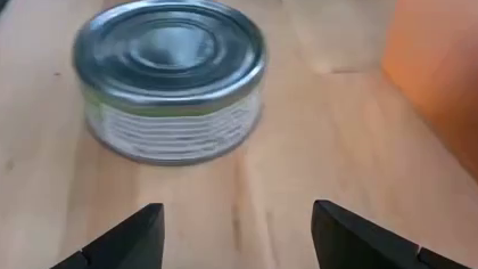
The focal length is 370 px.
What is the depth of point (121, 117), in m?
0.141
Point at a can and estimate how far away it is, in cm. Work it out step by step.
Position in the image: (171, 49)
Edges: (80, 80), (261, 80)
Apparent size = 261 - 80 = 181 px
Actual size ≈ 7.0 cm
Depth = focal length × actual size / apparent size = 370 × 7.0 / 181 = 14.3 cm
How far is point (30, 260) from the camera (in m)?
0.126
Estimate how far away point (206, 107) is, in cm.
13.7
